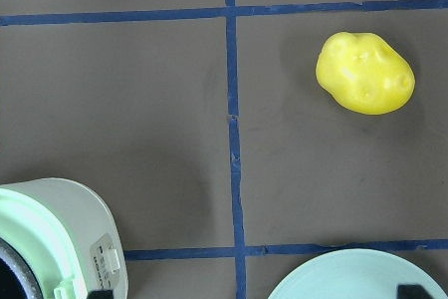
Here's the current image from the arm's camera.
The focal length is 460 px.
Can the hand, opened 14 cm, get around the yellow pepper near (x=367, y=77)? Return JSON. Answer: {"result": true}
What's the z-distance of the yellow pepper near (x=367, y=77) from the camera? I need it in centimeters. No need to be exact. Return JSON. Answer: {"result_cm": 41}
